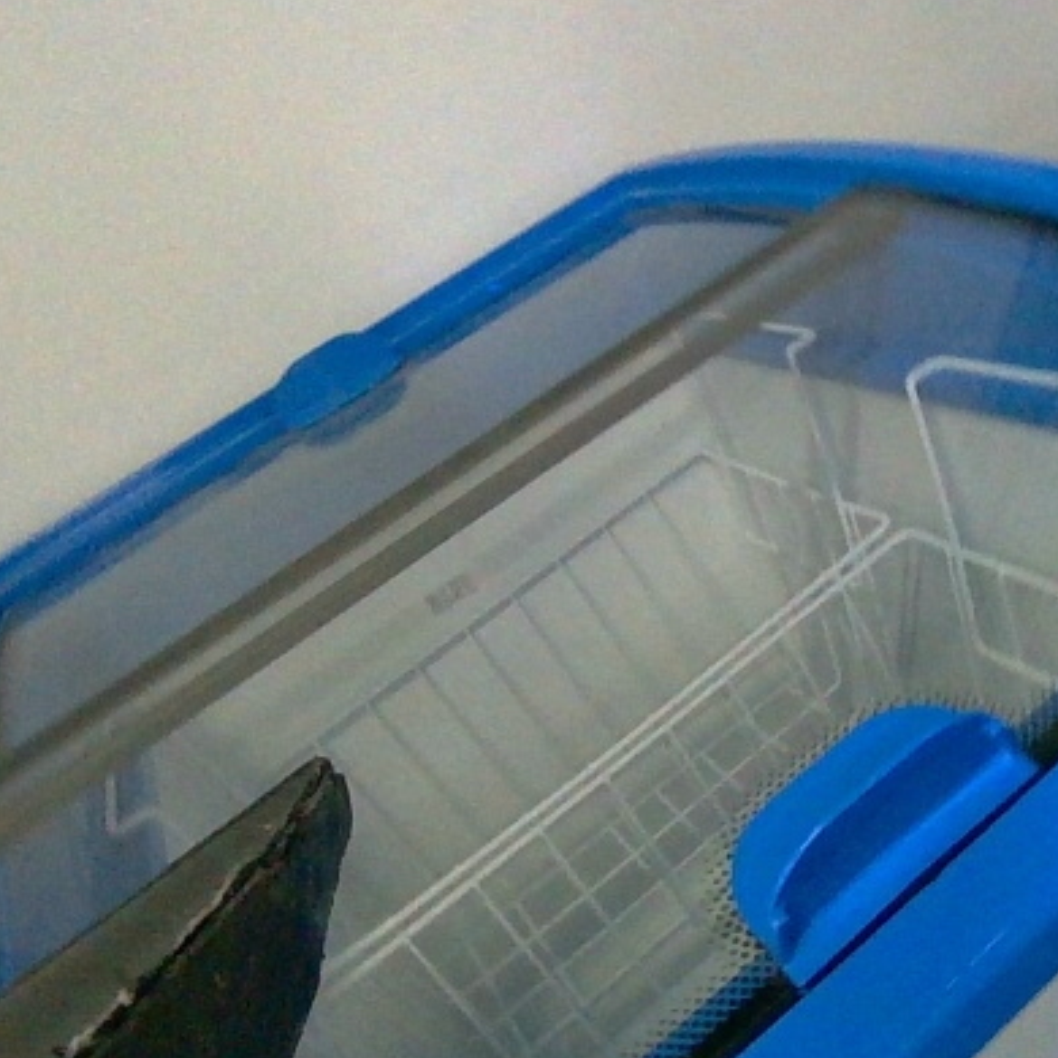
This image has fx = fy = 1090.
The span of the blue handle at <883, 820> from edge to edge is 3.6cm.
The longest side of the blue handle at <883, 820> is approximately 7.4cm.
